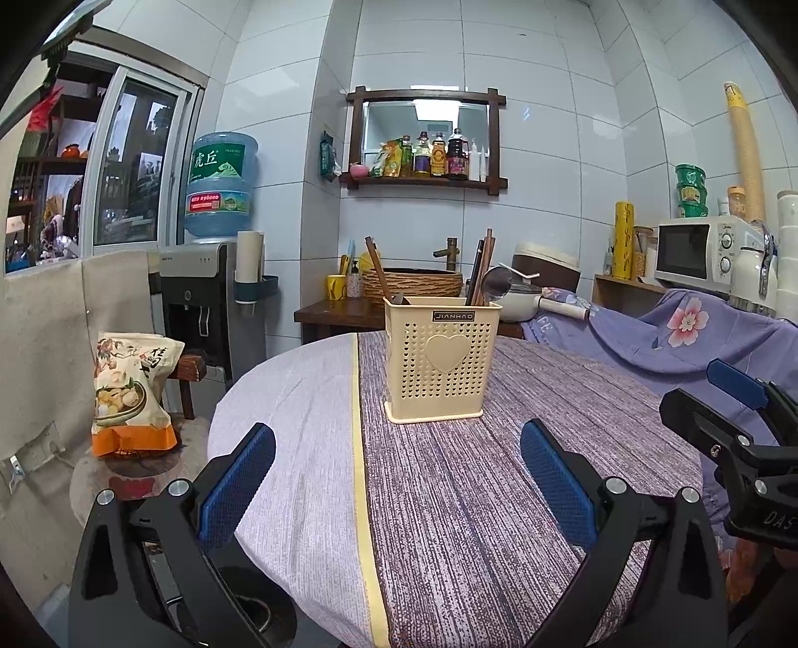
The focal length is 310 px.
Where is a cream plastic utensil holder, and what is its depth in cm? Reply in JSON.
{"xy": [442, 340], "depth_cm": 36.3}
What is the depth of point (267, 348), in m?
1.180
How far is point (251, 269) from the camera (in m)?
0.879
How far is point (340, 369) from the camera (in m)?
0.549
